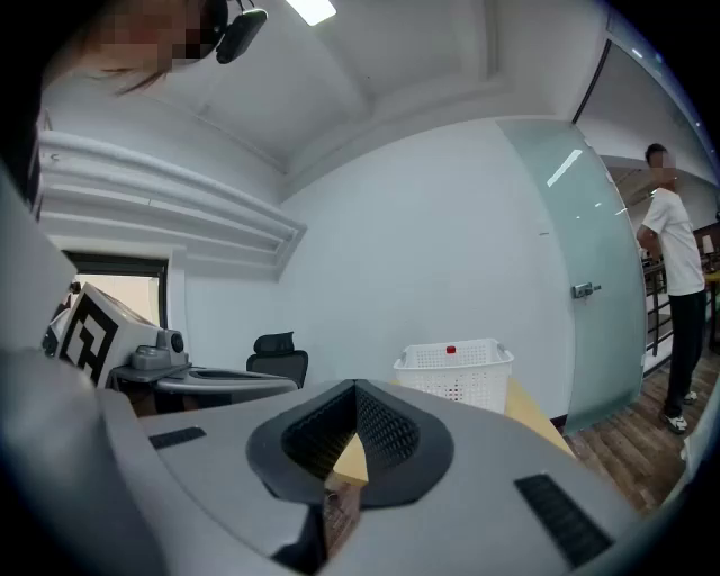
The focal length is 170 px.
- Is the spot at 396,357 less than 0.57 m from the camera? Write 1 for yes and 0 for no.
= 0
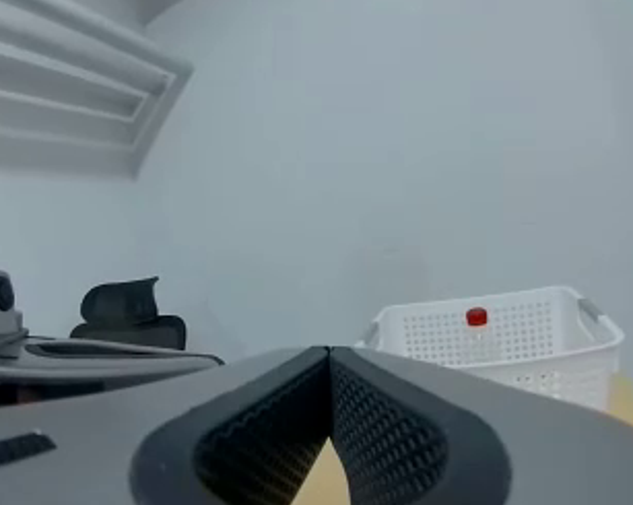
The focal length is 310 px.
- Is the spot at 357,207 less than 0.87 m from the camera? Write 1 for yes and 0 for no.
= 0
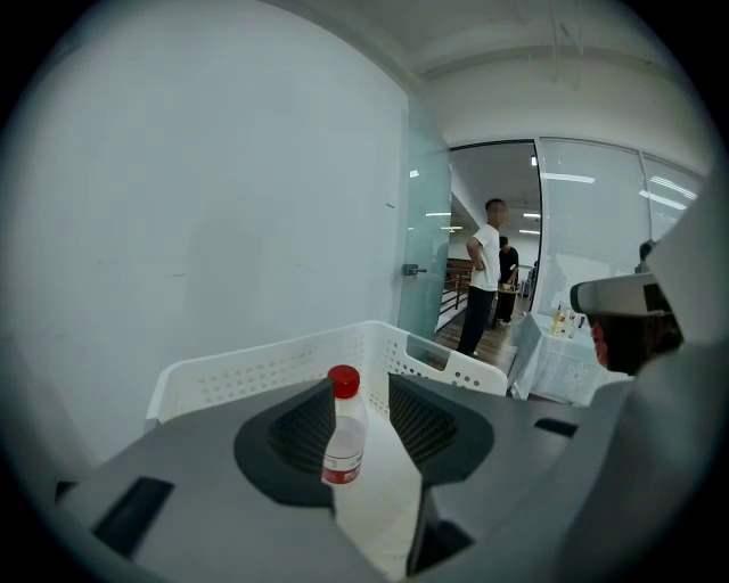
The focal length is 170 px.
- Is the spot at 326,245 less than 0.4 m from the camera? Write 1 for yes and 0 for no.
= 0
